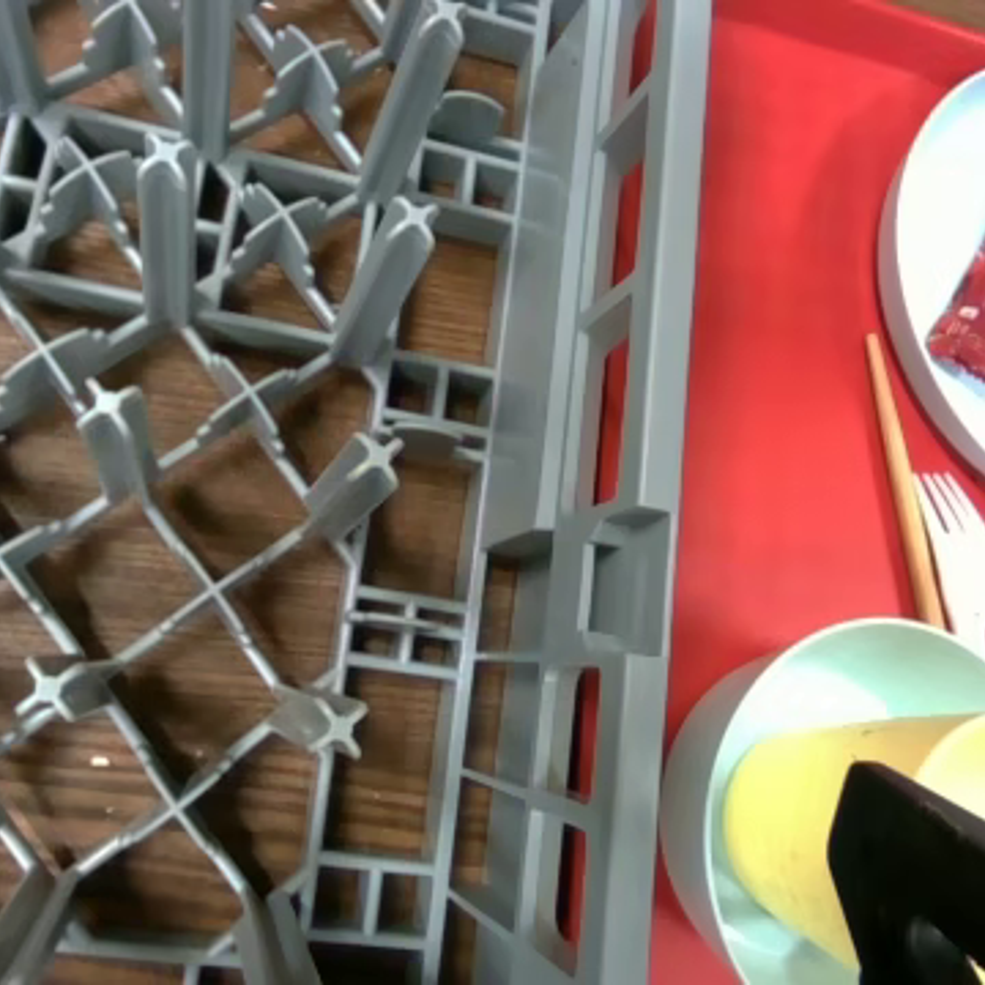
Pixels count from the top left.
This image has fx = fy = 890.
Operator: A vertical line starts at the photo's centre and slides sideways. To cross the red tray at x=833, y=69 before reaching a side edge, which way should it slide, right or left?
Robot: Right
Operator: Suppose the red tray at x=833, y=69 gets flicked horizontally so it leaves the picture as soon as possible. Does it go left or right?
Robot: Right
